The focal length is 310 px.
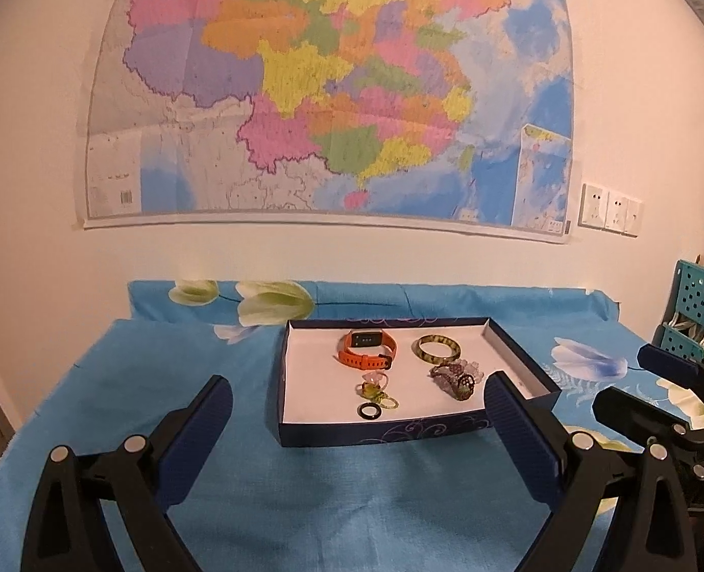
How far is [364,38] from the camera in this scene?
1.196 ft

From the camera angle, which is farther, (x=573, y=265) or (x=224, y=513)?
(x=573, y=265)

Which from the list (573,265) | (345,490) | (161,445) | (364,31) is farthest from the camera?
(573,265)

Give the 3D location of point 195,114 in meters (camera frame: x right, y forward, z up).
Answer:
(-0.240, 0.385, 0.262)

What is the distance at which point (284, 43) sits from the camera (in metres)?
0.358

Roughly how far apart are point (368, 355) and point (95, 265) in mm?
522

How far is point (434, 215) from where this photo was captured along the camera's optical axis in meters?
0.479

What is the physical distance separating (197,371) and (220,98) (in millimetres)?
385

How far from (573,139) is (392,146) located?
375 millimetres

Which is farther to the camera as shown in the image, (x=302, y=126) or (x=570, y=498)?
(x=302, y=126)

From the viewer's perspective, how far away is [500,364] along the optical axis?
14.89 inches

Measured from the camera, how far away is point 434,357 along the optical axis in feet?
1.231

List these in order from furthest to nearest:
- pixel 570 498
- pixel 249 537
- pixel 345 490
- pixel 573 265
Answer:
pixel 573 265 → pixel 345 490 → pixel 249 537 → pixel 570 498

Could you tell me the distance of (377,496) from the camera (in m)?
0.204

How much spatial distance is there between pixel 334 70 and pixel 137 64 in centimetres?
34.4

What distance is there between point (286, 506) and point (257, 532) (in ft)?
0.105

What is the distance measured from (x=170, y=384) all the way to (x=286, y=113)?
390 mm

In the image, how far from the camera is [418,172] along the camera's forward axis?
0.452 meters

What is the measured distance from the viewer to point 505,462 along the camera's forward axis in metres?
0.229

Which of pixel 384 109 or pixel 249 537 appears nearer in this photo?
pixel 249 537

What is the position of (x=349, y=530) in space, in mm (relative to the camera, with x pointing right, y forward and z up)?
(-3, 174, -174)

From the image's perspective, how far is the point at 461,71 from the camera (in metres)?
0.392

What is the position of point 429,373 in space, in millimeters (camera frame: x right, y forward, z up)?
(93, 358, -105)
